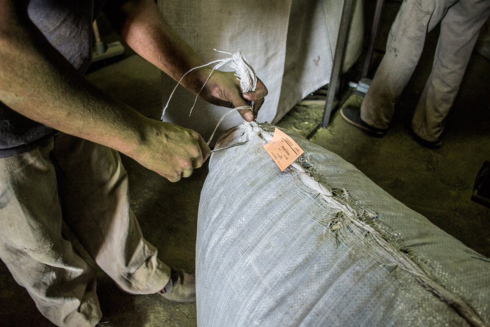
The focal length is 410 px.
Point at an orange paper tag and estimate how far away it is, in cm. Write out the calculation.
Location: (282, 149)
Edge pixels: (274, 131), (290, 163)
Span in pixels = sqrt((290 - 274)^2 + (163 - 131)^2) = 36 px
Physical span ≈ 5.5 cm
Distance = focal length * physical span / span in pixels = 410 * 5.5 / 36 = 62.6 cm
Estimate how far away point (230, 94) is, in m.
0.706
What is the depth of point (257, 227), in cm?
57.7
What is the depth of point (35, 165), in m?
0.648
